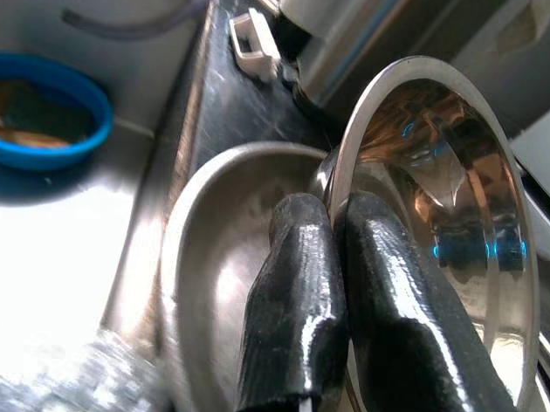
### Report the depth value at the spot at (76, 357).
The distance from the camera to the spot at (76, 357) comes out to 8.2 centimetres.

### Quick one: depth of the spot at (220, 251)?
The depth of the spot at (220, 251) is 14.3 centimetres.

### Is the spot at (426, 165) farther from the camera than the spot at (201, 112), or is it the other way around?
Looking at the spot at (426, 165) and the spot at (201, 112), the one further back is the spot at (201, 112).

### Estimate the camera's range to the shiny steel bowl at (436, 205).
The shiny steel bowl at (436, 205) is at a depth of 18.5 centimetres.

